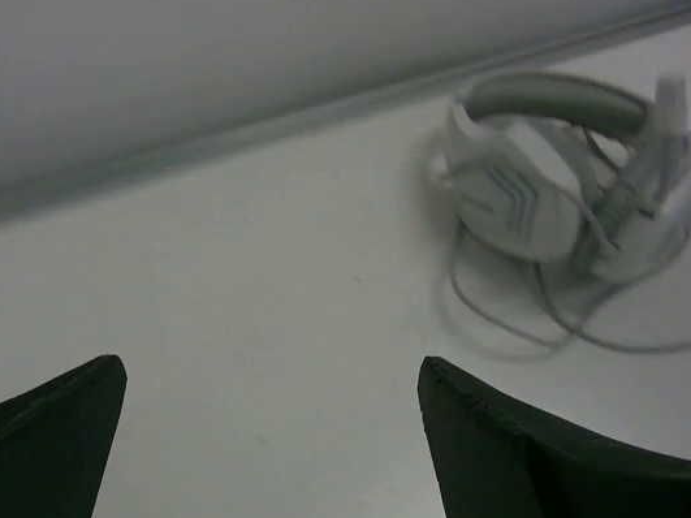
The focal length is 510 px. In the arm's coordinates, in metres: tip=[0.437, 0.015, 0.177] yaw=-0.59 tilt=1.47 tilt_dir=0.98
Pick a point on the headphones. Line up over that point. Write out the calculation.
Headphones: at (535, 201)
Going straight down, the gripper lands at: (276, 497)
Error right in the picture ≈ 0.167 m
Error up in the picture ≈ 0.162 m
Picture right, in the arm's axes = (cos(yaw), sin(yaw)) = (cos(-0.59), sin(-0.59)) = (0.831, -0.556)
Picture up, in the arm's axes = (-sin(yaw), cos(yaw)) = (0.556, 0.831)
Move = error right · picture right + error up · picture up = 0.167 · (0.831, -0.556) + 0.162 · (0.556, 0.831) = (0.229, 0.042) m
New position = tip + move = (0.437, 0.015) + (0.229, 0.042) = (0.666, 0.057) m
Distance to move = √(0.229² + 0.042²) = 0.233 m
Lined up already (within 0.02 m)? 0.233 ≥ 0.02, so no
